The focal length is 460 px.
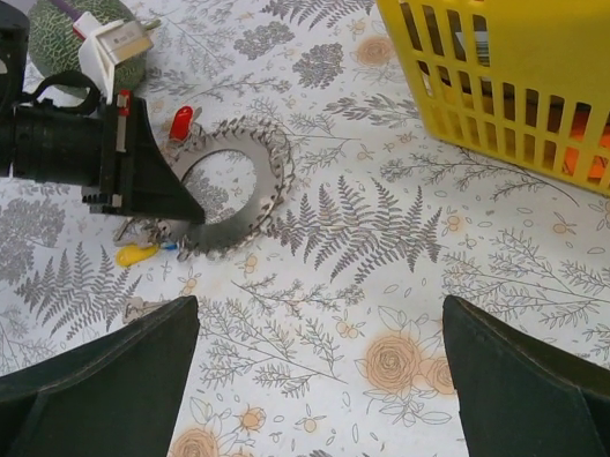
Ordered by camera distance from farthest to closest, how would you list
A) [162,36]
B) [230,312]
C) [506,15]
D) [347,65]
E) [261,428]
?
1. [162,36]
2. [347,65]
3. [230,312]
4. [261,428]
5. [506,15]

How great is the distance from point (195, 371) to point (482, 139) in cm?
29.9

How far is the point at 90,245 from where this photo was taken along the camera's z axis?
48.1 centimetres

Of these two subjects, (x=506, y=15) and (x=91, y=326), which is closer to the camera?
(x=506, y=15)

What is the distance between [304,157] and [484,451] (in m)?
0.358

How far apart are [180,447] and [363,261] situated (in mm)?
209

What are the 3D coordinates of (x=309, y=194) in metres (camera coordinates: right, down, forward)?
(0.004, -0.031, 0.420)

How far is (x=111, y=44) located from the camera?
1.204ft

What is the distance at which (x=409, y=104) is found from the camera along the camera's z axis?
0.427 m

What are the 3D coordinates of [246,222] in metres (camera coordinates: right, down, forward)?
(-0.054, -0.006, 0.429)

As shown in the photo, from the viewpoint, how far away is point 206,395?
368mm

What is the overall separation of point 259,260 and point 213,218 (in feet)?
0.233

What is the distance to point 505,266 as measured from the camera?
336 millimetres

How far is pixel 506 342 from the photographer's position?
9.8cm

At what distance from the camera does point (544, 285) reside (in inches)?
12.62

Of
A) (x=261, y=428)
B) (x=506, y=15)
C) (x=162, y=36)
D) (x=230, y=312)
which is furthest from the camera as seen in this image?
(x=162, y=36)

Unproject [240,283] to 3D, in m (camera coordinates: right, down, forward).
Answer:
(-0.056, 0.049, 0.403)

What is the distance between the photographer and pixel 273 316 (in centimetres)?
38.0

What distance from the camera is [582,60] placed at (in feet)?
0.740

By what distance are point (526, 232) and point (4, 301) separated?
0.515 meters

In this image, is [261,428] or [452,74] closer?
[452,74]

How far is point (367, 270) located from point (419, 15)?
0.191 m
